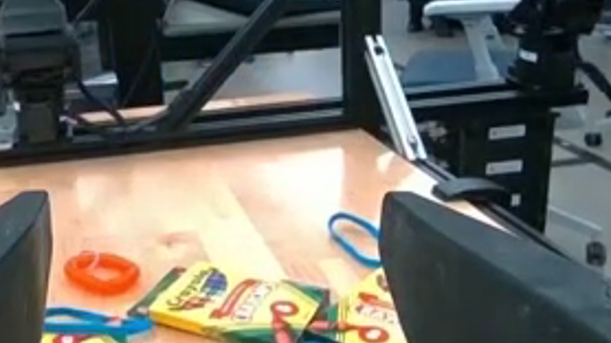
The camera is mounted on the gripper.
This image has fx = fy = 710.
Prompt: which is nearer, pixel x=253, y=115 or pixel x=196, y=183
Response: pixel x=196, y=183

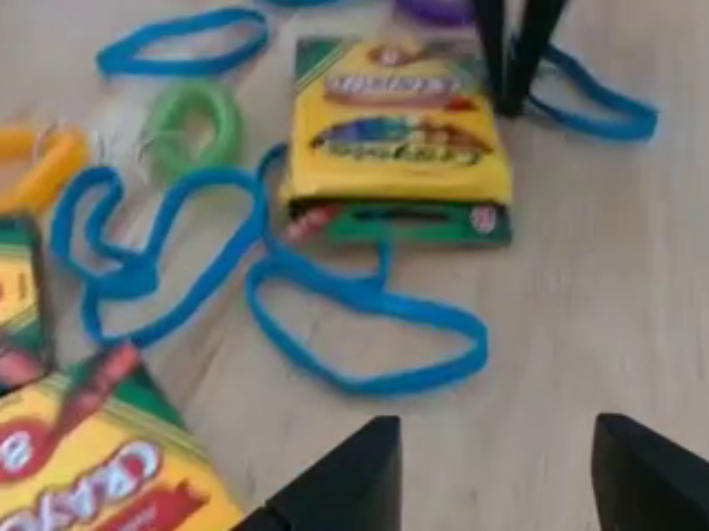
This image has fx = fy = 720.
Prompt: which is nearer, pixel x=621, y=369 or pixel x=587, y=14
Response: pixel x=621, y=369

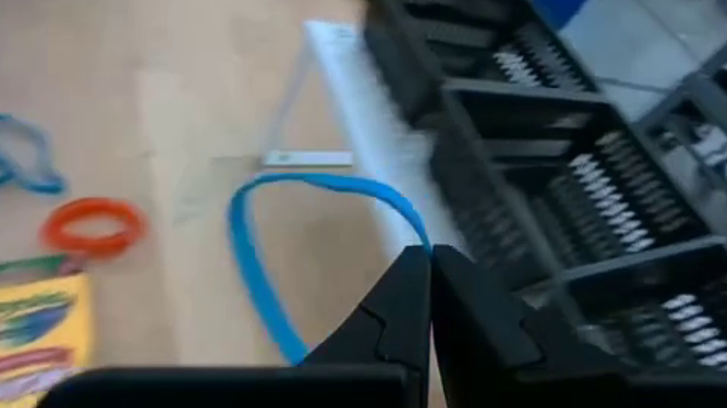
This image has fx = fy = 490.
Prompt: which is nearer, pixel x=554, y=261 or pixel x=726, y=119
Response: pixel x=554, y=261

